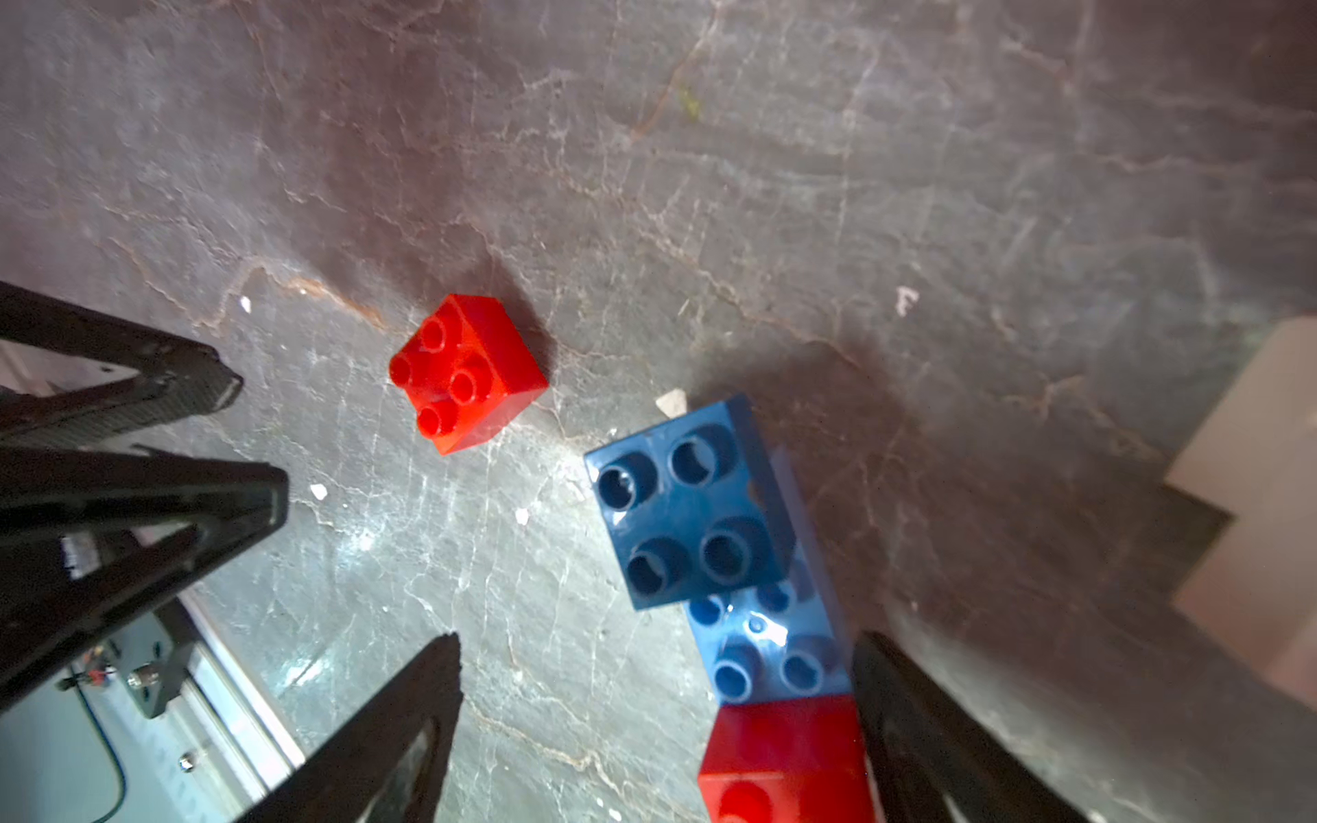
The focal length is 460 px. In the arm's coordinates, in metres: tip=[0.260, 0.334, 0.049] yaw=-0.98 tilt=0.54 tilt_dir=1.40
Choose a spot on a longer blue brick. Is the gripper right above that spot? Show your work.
Longer blue brick: pixel (774, 644)
Going straight down, the gripper lands at: (706, 587)
Error right in the picture ≈ 0.022 m
Error up in the picture ≈ 0.003 m
Picture right, in the arm's axes = (cos(yaw), sin(yaw)) = (cos(-0.98), sin(-0.98)) = (0.557, -0.830)
Picture up, in the arm's axes = (-sin(yaw), cos(yaw)) = (0.830, 0.557)
Move = error right × picture right + error up × picture up = 0.022 × (0.557, -0.830) + 0.003 × (0.830, 0.557) = (0.015, -0.017) m
Target = tip + move = (0.260, 0.334) + (0.015, -0.017) = (0.275, 0.317) m
Distance to move = √(0.015² + (-0.017)²) = 0.023 m
Lined up (within 0.02 m)? 0.023 ≥ 0.02, so no
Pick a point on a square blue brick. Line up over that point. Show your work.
Square blue brick: pixel (683, 507)
Going straight down, the gripper lands at: (706, 587)
Error right in the picture ≈ 0.007 m (measured parallel to the ground, though from here the point appears left of the landing spot)
Error up in the picture ≈ 0.034 m
Picture right, in the arm's axes = (cos(yaw), sin(yaw)) = (cos(-0.98), sin(-0.98)) = (0.557, -0.830)
Picture up, in the arm's axes = (-sin(yaw), cos(yaw)) = (0.830, 0.557)
Move = error right × picture right + error up × picture up = 0.007 × (0.557, -0.830) + 0.034 × (0.830, 0.557) = (0.032, 0.013) m
Target = tip + move = (0.260, 0.334) + (0.032, 0.013) = (0.292, 0.347) m
Distance to move = √(0.032² + 0.013²) = 0.035 m
Lined up already (within 0.02 m)? 0.035 ≥ 0.02, so no
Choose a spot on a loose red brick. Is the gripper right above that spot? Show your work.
Loose red brick: pixel (467, 373)
Going straight down, the gripper lands at: (706, 587)
Error right in the picture ≈ -0.058 m
Error up in the picture ≈ 0.055 m
Picture right, in the arm's axes = (cos(yaw), sin(yaw)) = (cos(-0.98), sin(-0.98)) = (0.557, -0.830)
Picture up, in the arm's axes = (-sin(yaw), cos(yaw)) = (0.830, 0.557)
Move = error right × picture right + error up × picture up = -0.058 × (0.557, -0.830) + 0.055 × (0.830, 0.557) = (0.013, 0.079) m
Target = tip + move = (0.260, 0.334) + (0.013, 0.079) = (0.273, 0.413) m
Distance to move = √(0.013² + 0.079²) = 0.080 m
Lined up (within 0.02 m)? 0.080 ≥ 0.02, so no
